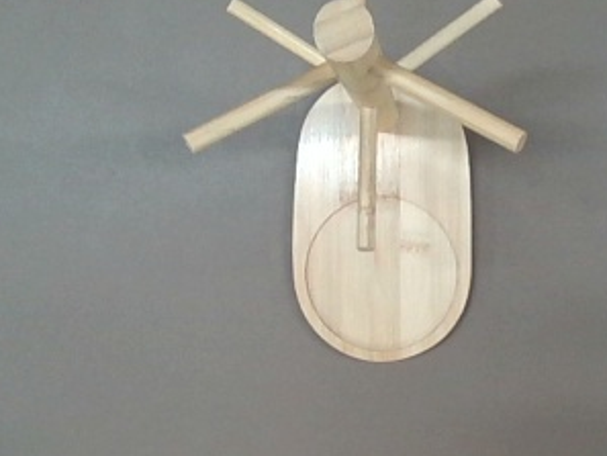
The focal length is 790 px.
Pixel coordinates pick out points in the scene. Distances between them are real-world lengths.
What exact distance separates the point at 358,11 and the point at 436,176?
0.956 feet

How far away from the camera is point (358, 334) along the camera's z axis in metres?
0.615

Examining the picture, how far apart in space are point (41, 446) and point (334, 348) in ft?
0.840

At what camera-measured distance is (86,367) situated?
2.158ft

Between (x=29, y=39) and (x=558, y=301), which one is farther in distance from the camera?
(x=29, y=39)

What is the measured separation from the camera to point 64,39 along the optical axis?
654 millimetres

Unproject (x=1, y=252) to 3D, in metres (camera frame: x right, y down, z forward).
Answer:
(-0.236, 0.022, 0.666)

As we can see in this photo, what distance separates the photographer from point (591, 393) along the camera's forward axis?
1.955 feet

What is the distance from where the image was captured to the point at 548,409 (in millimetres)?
601

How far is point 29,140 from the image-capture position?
2.167 feet

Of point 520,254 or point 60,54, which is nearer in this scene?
point 520,254

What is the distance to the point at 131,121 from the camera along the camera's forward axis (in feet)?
2.125

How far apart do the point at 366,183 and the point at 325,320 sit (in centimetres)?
17.3

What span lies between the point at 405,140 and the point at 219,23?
165 millimetres

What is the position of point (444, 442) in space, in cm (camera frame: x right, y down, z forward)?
(11.3, 17.2, 61.5)

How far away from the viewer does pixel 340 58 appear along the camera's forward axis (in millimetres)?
331

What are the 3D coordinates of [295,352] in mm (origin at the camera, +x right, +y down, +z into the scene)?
(-6, 100, 632)

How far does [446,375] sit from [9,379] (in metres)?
0.354

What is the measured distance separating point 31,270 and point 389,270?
0.284 meters

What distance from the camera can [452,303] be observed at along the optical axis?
0.604 m

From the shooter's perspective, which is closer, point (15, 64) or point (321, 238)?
point (321, 238)
